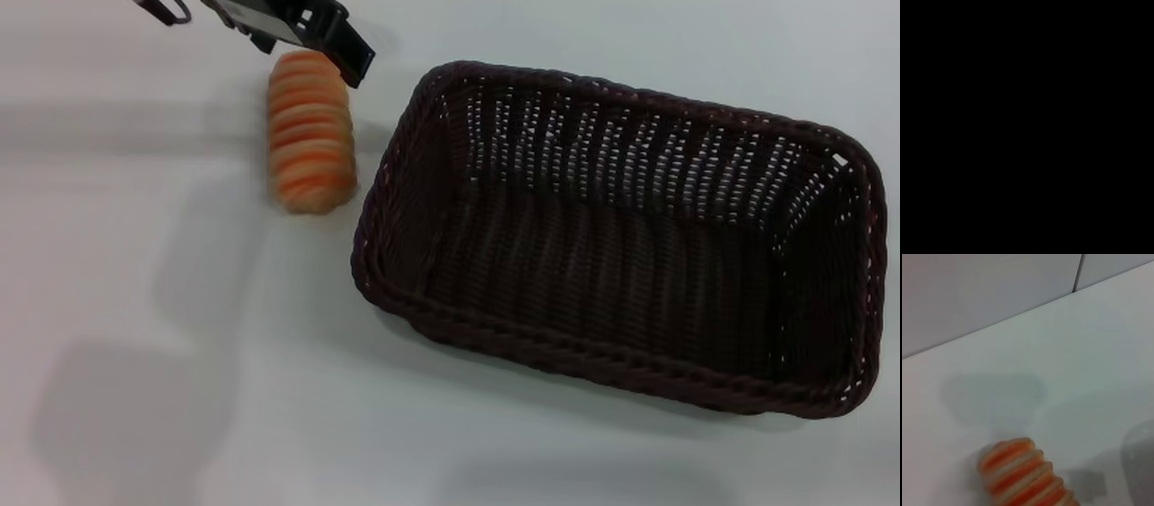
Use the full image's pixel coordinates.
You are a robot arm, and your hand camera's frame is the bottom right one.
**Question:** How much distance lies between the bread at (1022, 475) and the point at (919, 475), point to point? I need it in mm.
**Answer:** about 106 mm

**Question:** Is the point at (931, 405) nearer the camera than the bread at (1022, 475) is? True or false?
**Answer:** false

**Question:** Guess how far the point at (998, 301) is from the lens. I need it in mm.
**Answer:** about 329 mm

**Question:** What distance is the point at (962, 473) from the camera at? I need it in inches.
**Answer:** about 11.9 in

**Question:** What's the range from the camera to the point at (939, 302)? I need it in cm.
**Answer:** about 29.0 cm

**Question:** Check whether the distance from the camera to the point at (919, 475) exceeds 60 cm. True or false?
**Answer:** false

